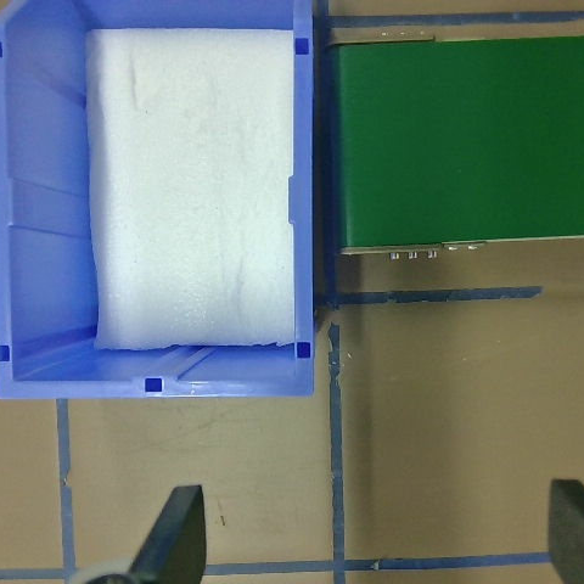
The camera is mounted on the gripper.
the blue bin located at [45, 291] lateral offset from jaws (cm)	left: 21.3
the blue bin distance to camera (cm)	39.6
